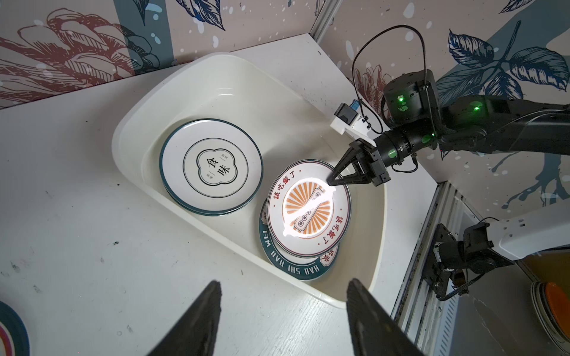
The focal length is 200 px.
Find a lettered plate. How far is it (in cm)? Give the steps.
Location: (210, 162)
Edge pixels: (160, 171), (262, 163)
Span in the image = sqrt((262 - 160)**2 + (171 - 163)**2) = 102 px
Real span ~ 17.9 cm
Distance = focal length * real span / span in the image = 200 * 17.9 / 102 = 35.1 cm
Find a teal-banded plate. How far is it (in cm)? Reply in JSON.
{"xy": [305, 268], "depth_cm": 37.8}
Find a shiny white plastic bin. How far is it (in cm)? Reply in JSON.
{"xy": [218, 87], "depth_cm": 44.3}
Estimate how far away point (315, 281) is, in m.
0.385
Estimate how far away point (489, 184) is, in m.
0.662
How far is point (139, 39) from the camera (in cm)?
38.3
